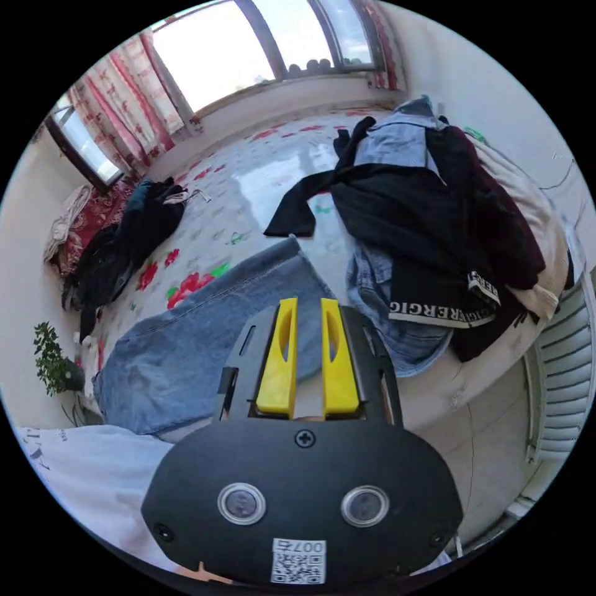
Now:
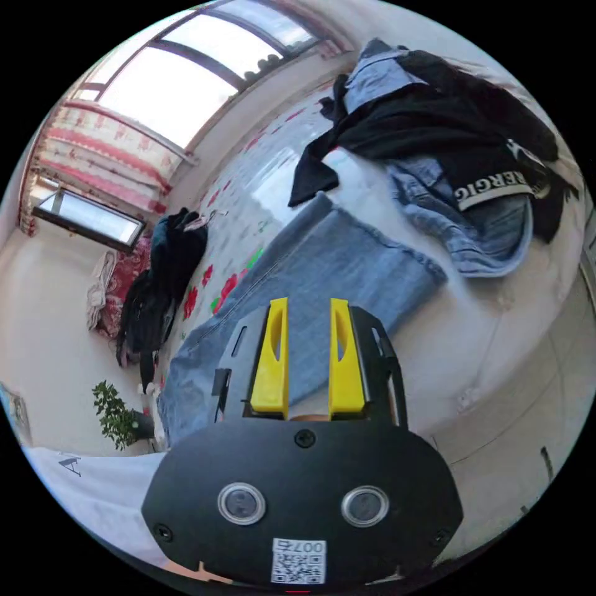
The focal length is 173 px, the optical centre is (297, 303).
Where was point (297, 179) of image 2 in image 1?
[279, 210]
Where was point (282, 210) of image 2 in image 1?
[258, 233]
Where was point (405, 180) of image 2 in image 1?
[360, 268]
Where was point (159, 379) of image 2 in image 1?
[98, 335]
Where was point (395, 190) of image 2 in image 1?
[350, 270]
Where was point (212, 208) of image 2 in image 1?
[197, 184]
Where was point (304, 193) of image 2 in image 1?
[280, 228]
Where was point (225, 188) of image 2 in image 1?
[217, 170]
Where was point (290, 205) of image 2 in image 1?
[265, 233]
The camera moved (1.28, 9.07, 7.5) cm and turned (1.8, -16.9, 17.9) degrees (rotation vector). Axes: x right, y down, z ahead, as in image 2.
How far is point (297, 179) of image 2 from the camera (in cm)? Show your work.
Same point in image 1: (279, 210)
Lens distortion: too large to triangulate
Depth ≈ 45.3 cm
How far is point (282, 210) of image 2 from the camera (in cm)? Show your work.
Same point in image 1: (258, 233)
Lens distortion: too large to triangulate
Depth ≈ 45.9 cm
